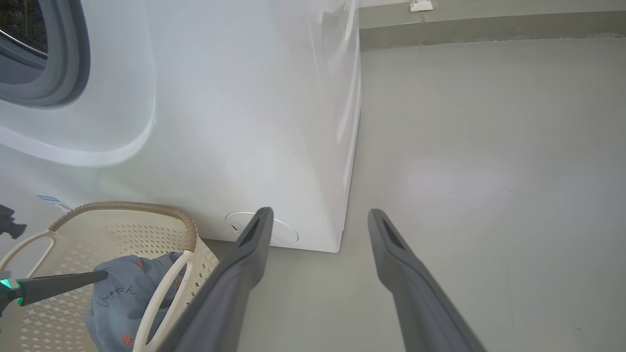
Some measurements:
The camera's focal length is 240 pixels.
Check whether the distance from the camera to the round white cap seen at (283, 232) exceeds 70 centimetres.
Nope
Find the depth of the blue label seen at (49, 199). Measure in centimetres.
43.4
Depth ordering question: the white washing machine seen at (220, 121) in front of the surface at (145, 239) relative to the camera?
Yep
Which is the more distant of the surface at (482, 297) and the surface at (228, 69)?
surface at (482, 297)
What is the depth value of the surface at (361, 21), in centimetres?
81.2
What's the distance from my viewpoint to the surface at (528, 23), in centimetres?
67.7
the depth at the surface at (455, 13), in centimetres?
73.4
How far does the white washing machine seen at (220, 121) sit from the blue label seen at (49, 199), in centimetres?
50.1
